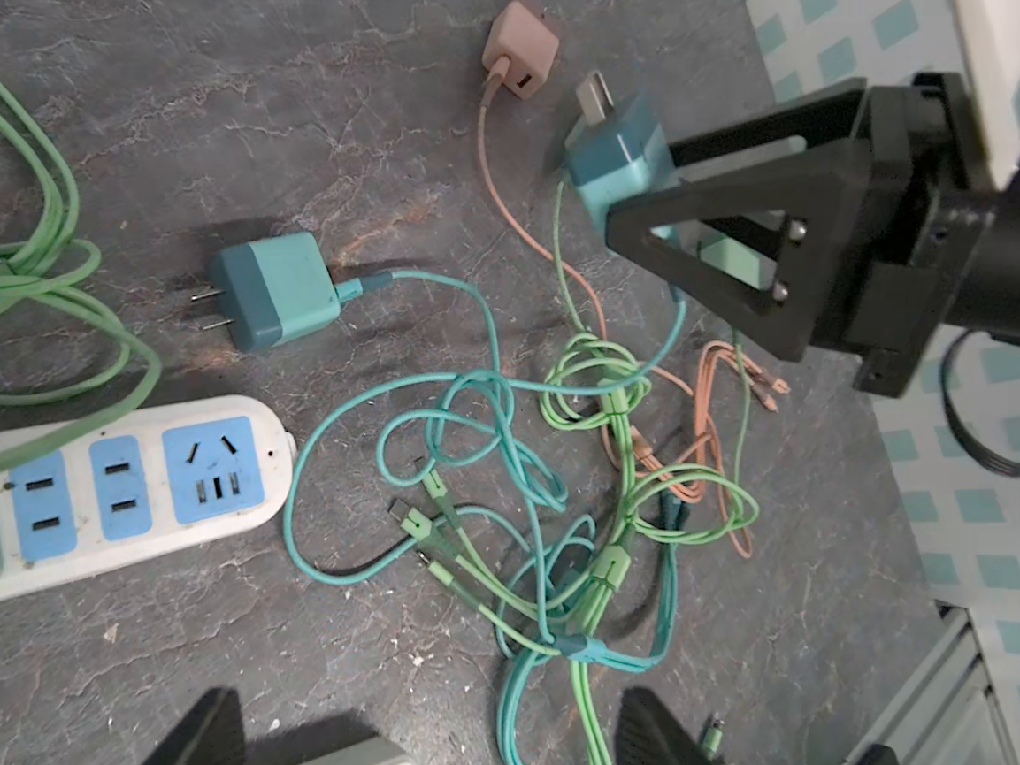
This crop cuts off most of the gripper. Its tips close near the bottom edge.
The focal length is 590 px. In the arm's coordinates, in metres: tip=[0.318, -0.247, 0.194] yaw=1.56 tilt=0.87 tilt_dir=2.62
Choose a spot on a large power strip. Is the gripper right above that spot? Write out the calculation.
Large power strip: pixel (180, 477)
Going straight down, the gripper lands at: (196, 627)
Gap right in the image ≈ -0.017 m
Gap up in the image ≈ 0.053 m
Image right, in the arm's axes = (cos(yaw), sin(yaw)) = (cos(1.56), sin(1.56)) = (0.011, 1.000)
Image up, in the arm's axes = (-sin(yaw), cos(yaw)) = (-1.000, 0.011)
Move = gap right × image right + gap up × image up = -0.017 × (0.011, 1.000) + 0.053 × (-1.000, 0.011) = (-0.053, -0.016) m
New position = tip + move = (0.318, -0.247) + (-0.053, -0.016) = (0.265, -0.263) m
Distance to move = √((-0.053)² + (-0.016)²) = 0.055 m
Lined up (within 0.02 m)? 0.055 ≥ 0.02, so no
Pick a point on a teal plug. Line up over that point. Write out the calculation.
Teal plug: pixel (280, 300)
Going straight down, the gripper lands at: (196, 627)
Gap right in the image ≈ 0.018 m
Gap up in the image ≈ 0.127 m
Image right, in the arm's axes = (cos(yaw), sin(yaw)) = (cos(1.56), sin(1.56)) = (0.011, 1.000)
Image up, in the arm's axes = (-sin(yaw), cos(yaw)) = (-1.000, 0.011)
Move = gap right × image right + gap up × image up = 0.018 × (0.011, 1.000) + 0.127 × (-1.000, 0.011) = (-0.127, 0.019) m
New position = tip + move = (0.318, -0.247) + (-0.127, 0.019) = (0.191, -0.228) m
Distance to move = √((-0.127)² + 0.019²) = 0.128 m
Lined up to begin with (within 0.02 m)? 0.128 ≥ 0.02, so no
